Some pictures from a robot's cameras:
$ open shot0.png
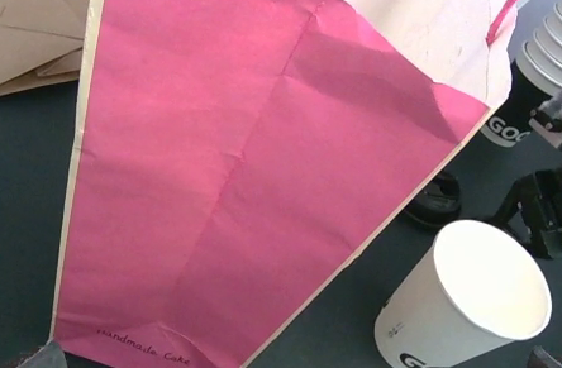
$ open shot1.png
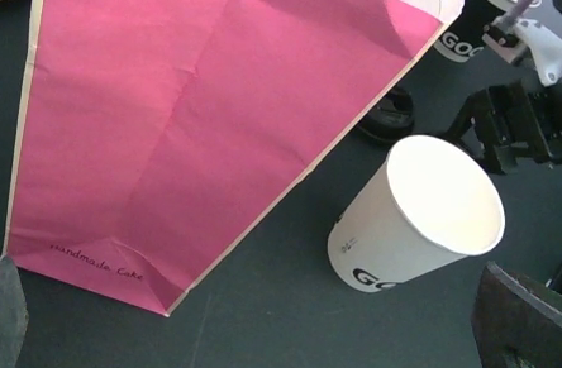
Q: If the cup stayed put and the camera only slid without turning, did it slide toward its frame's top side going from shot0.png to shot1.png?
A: no
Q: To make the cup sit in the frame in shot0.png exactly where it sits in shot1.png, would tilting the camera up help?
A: no
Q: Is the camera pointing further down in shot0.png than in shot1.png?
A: no
